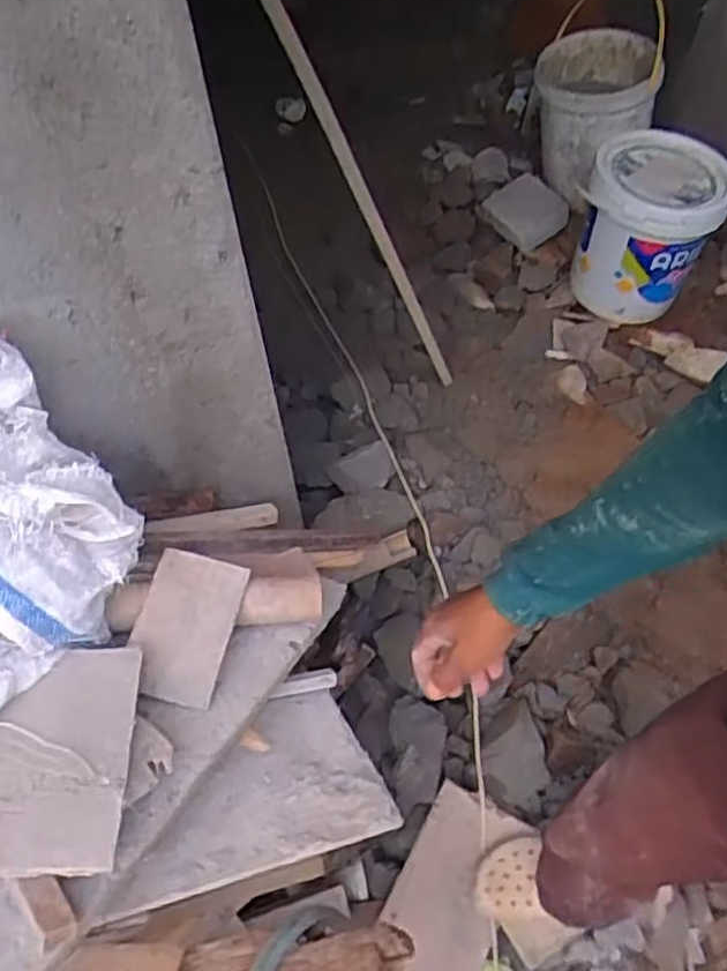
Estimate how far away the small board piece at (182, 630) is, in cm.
92.6
